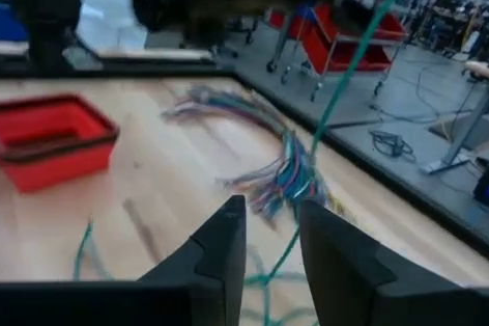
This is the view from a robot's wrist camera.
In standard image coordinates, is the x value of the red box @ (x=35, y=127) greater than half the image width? no
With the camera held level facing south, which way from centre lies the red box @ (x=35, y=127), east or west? east
